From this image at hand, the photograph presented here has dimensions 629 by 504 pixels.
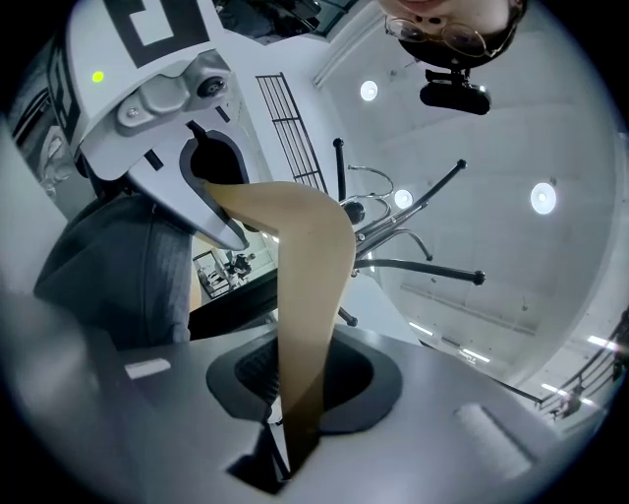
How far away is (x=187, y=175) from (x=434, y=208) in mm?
4664

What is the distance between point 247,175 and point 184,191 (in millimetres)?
56

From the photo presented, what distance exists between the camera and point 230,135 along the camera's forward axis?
0.091 m

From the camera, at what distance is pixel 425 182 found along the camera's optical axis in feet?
10.210

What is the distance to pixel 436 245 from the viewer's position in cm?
355.4

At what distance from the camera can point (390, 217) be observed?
0.918 ft

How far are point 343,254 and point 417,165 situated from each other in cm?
450.7

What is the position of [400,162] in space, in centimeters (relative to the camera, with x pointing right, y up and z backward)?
(236.1, 232.0, -335.0)

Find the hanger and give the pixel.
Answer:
(311,295)

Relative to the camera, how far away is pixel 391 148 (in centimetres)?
330.4

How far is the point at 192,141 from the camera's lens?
2.66 inches

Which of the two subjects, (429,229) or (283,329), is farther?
(429,229)

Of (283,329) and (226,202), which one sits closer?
(283,329)

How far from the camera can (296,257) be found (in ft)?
0.289

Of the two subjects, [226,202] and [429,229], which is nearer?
[226,202]

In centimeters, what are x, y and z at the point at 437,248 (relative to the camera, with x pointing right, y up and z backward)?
(360.4, 0.0, -355.2)

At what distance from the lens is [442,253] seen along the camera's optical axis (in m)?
3.478

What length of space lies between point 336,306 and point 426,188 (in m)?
4.530
